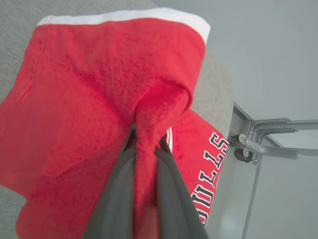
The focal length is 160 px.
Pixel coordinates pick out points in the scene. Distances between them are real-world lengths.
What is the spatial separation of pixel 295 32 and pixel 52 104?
64.3cm

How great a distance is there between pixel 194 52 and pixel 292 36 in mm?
578

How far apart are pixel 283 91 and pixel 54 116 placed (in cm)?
82.9

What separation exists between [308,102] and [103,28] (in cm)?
87.2

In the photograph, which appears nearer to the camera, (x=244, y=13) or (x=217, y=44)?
(x=244, y=13)

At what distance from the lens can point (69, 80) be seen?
0.115m

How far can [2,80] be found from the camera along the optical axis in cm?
14.5

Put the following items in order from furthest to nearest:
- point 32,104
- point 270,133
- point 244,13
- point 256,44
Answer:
point 270,133 > point 256,44 > point 244,13 > point 32,104

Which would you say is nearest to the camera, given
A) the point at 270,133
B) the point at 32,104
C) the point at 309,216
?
the point at 32,104

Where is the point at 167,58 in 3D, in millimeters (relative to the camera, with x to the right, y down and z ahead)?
(5, -34, 92)

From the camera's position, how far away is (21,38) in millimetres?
158

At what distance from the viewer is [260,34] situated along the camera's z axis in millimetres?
521

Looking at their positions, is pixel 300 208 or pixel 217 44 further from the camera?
pixel 300 208

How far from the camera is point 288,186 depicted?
778 mm

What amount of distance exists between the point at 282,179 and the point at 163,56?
0.989m

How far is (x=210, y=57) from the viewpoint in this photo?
1.149 ft

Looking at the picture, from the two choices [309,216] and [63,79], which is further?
[309,216]

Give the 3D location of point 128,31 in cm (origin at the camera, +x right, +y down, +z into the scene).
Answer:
(-1.9, -5.4, 9.9)

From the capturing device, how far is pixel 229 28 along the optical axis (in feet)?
1.769

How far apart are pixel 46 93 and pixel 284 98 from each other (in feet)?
2.862

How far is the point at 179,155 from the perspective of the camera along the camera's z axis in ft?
0.752

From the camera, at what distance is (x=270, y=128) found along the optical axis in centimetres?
90.2

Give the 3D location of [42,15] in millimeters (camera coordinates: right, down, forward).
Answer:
(-133, -120, 172)
